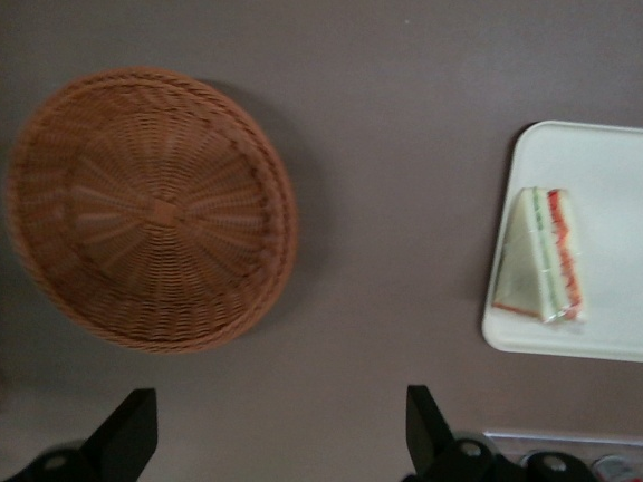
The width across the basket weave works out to 11.4 inches.
